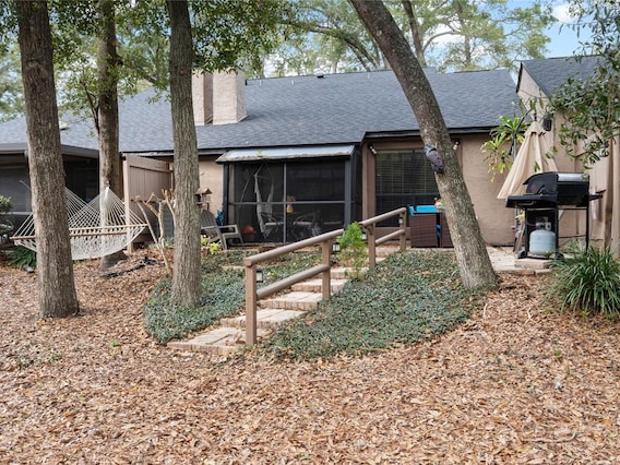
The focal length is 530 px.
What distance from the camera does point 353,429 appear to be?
3.11 m

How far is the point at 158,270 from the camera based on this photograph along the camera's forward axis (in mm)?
8464

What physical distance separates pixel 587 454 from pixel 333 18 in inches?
737

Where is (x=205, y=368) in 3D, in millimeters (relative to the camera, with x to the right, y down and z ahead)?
(-870, 1136, 4416)

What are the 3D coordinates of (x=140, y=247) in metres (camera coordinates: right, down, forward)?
(-3.49, 0.30, 10.91)

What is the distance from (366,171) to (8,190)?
27.3 ft

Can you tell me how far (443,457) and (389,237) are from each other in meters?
4.99

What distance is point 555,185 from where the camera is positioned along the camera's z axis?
18.5 feet

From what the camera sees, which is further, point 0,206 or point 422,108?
point 0,206

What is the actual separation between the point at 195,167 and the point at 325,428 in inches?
155

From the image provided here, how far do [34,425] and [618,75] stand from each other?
488 cm

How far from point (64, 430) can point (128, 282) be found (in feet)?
15.8

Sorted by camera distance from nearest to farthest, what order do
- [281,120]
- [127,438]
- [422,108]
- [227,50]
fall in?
1. [127,438]
2. [422,108]
3. [227,50]
4. [281,120]

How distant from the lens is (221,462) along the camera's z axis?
113 inches

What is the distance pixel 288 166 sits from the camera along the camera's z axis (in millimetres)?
10411

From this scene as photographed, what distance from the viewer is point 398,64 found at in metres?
5.55

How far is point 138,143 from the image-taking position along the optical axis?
39.1 feet

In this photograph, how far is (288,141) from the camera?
10309mm

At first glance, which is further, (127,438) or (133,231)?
(133,231)

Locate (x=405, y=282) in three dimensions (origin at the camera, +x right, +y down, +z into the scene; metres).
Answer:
(1.08, 0.56, 5.91)

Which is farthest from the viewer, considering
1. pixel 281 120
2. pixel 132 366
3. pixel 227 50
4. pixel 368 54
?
pixel 368 54

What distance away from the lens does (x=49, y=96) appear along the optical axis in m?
6.08

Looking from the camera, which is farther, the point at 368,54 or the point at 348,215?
the point at 368,54
